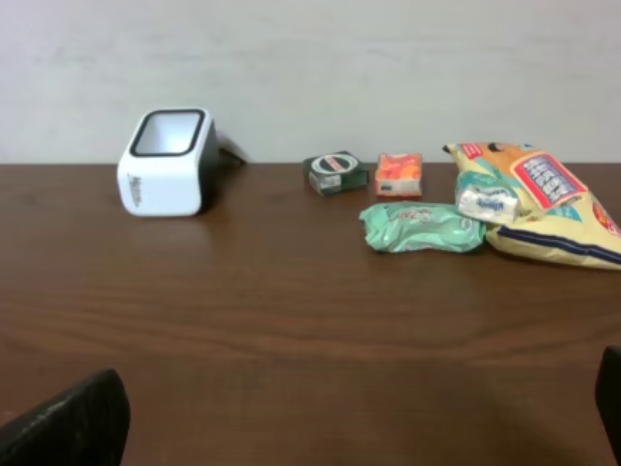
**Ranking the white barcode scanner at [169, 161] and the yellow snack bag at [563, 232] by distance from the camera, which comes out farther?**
The white barcode scanner

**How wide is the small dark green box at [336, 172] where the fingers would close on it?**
About 6.3cm

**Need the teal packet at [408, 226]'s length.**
About 10.5cm

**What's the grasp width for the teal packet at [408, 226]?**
About 4.2cm

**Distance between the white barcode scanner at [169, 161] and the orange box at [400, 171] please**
About 24.2cm

